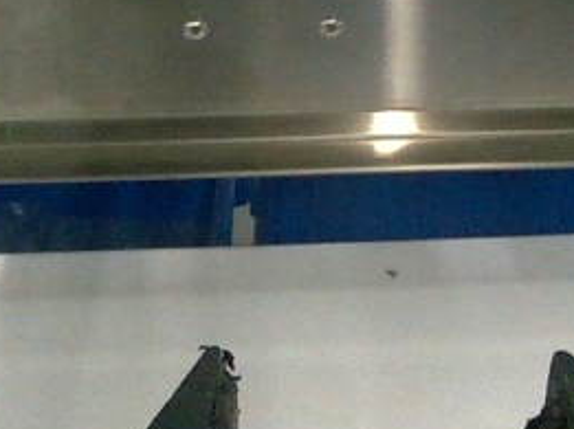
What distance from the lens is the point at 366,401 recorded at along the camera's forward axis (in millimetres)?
403

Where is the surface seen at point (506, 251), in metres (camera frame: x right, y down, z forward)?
(0.120, 0.020, 0.475)

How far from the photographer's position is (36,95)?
0.368m

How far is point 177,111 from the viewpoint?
1.233 feet

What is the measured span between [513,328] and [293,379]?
4.46 inches

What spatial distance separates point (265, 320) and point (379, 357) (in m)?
0.060

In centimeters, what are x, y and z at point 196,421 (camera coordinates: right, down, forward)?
(-0.8, 1.8, 7.8)

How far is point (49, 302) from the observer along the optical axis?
451 millimetres

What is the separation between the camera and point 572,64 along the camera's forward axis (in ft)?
1.224

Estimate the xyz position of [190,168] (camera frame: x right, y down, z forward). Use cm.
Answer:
(-4.2, -2.1, 39.2)

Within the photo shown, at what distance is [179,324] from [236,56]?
145 mm

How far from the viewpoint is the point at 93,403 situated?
0.403 meters

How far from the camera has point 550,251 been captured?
1.562 feet

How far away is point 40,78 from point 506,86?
0.198 m

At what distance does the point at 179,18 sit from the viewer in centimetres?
35.2

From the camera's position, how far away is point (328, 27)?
0.360m

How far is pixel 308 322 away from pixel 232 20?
0.527ft
